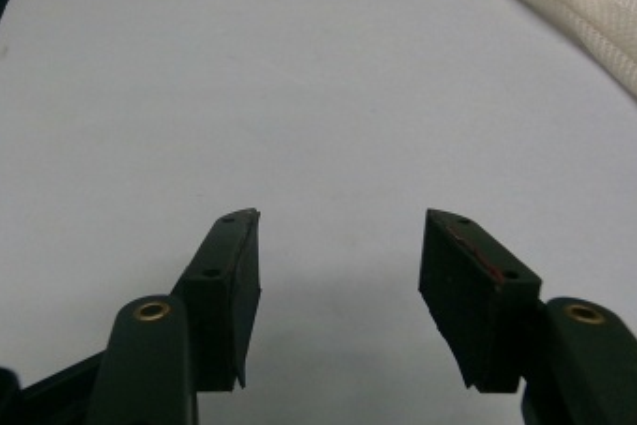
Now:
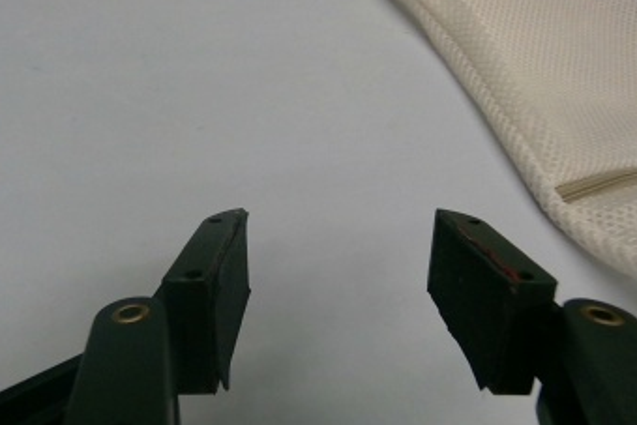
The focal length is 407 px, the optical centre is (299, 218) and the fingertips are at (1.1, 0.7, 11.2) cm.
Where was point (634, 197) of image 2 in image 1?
out of view
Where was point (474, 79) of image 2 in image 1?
out of view
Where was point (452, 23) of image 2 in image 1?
[615, 29]
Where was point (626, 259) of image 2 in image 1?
out of view
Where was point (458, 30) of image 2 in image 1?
[622, 36]
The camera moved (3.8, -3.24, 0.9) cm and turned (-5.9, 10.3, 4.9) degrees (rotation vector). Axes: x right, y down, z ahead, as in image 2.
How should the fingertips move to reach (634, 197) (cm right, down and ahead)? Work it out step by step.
Match in image 1: out of view, so can't triangulate
Depth by eye ≈ 18.6 cm
Right of the camera ≈ 15.5 cm
Down from the camera ≈ -1.0 cm
Offset = (right, down, depth) - fingertips = (15.5, -1.0, 18.6) - (1.1, 0.7, 11.2) = (14.4, -1.7, 7.4) cm
Would closing now pinch that exact spot? no
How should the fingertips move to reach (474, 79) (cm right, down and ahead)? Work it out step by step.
Match in image 1: out of view, so can't triangulate
Depth by eye ≈ 22.5 cm
Right of the camera = (x - centre x) · depth / focal length = (474 - 299) · 22.5 / 407 = 9.7 cm
Down from the camera = (y - centre y) · depth / focal length = (79 - 218) · 22.5 / 407 = -7.7 cm
Offset = (right, down, depth) - fingertips = (9.7, -7.7, 22.5) - (1.1, 0.7, 11.2) = (8.6, -8.4, 11.3) cm
Would closing now pinch that exact spot? no
